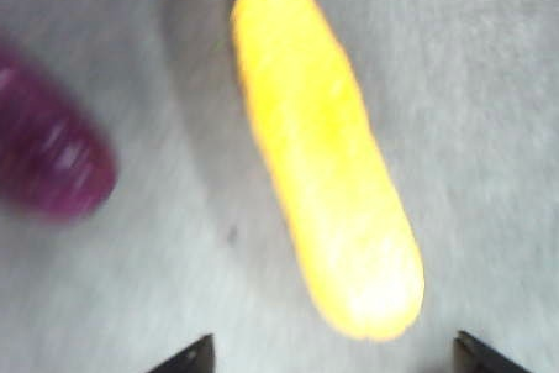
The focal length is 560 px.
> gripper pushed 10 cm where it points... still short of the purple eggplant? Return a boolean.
false
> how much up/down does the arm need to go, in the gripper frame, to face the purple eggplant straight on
up: 5 cm
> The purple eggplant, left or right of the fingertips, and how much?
left: 10 cm
